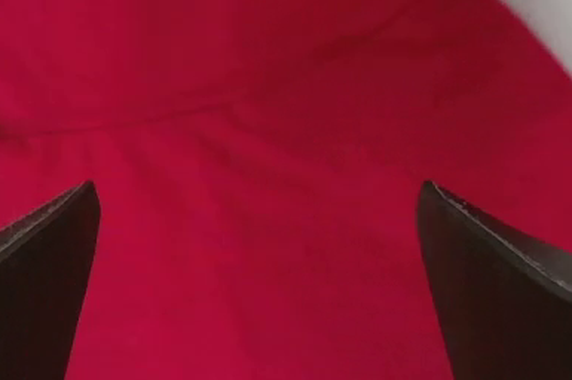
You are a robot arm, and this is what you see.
Input: What is the depth gap between the gripper fingertips and the crimson cloth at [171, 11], along the approach direction only, in cm?
Output: About 9.1cm.
Input: Should the TCP slide left or right to align with the crimson cloth?
Output: For the crimson cloth, it's left.
